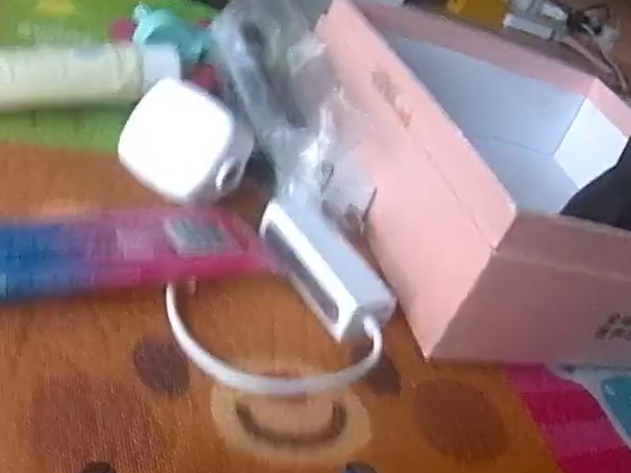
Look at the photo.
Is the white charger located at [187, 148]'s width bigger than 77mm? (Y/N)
N

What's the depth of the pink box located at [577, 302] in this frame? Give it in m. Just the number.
0.255

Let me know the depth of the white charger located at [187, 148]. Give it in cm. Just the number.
27.1

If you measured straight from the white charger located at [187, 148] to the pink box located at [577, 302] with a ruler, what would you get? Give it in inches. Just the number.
6.3

